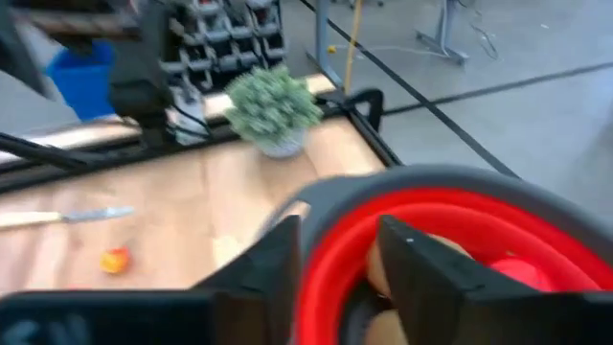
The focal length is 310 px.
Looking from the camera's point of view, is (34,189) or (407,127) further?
(407,127)

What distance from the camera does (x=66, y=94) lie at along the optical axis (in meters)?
1.887

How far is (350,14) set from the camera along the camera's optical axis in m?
3.603

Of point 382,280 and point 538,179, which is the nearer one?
point 382,280

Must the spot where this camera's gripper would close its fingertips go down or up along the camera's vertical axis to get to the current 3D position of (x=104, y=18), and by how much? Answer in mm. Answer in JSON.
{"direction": "up", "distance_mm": 151}

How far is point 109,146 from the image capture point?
56.4cm

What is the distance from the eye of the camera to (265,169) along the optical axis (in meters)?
0.538

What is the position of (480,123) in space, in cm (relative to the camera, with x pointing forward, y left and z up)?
(207.3, -116.2, 34.0)

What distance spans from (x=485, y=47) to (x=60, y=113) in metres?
3.603

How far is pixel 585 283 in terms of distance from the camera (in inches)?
7.14

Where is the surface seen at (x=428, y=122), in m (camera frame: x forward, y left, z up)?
(2.102, -0.821, 0.350)

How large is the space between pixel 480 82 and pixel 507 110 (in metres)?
0.394

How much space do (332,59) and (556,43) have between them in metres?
2.164

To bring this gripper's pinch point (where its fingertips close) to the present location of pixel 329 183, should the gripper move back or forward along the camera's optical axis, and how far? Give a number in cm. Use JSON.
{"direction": "forward", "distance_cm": 10.1}

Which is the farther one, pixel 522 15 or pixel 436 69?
pixel 522 15

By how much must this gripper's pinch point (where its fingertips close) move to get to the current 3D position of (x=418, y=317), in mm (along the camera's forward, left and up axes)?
(-33, -17, -17)

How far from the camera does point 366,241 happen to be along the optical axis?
0.710 ft

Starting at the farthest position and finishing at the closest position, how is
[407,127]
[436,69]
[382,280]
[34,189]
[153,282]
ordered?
[436,69]
[407,127]
[34,189]
[153,282]
[382,280]

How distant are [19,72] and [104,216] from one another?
1.015 ft

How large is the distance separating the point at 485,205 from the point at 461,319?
18.3 cm

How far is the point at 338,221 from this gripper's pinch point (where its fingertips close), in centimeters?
9.2

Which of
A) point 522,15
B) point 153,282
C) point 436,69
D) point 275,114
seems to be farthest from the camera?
point 522,15

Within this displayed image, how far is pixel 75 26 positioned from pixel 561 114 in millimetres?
2706

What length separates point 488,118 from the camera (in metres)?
2.106

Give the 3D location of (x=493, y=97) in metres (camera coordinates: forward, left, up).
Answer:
(2.287, -1.383, 0.568)

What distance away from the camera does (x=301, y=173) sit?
525mm

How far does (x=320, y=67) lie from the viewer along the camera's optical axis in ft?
8.555
